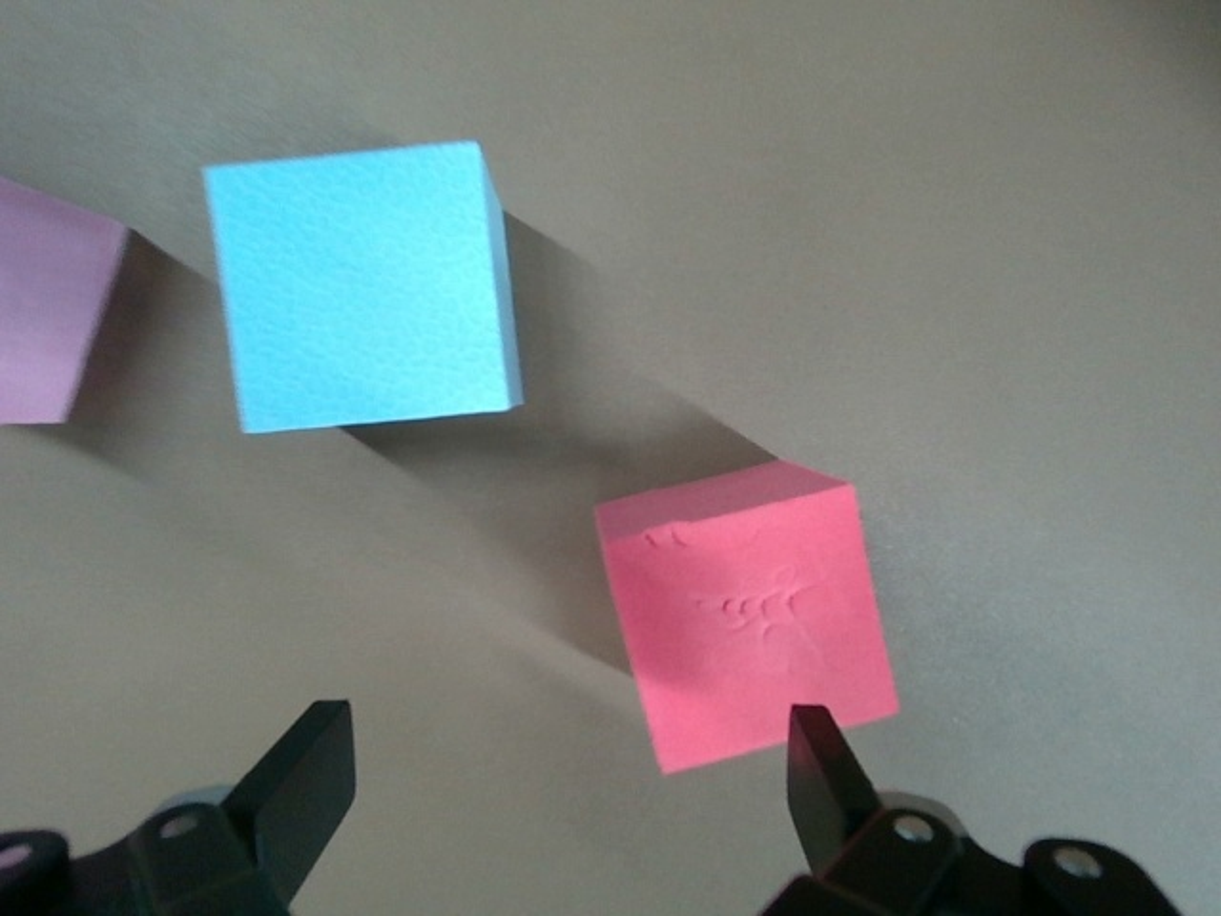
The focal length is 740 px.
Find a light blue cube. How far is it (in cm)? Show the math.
Pixel: (365, 287)
Opposite edges: (349, 154), (376, 421)
Apparent size = sqrt((376 - 349)^2 + (421 - 154)^2) = 268 px
Physical size ≈ 5.9 cm
Depth = focal length * physical size / apparent size = 740 * 5.9 / 268 = 16.3 cm
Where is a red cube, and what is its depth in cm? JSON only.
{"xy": [748, 615], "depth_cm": 17.7}
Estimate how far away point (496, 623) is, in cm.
23.5
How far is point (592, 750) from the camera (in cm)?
24.1
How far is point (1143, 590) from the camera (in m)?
0.245
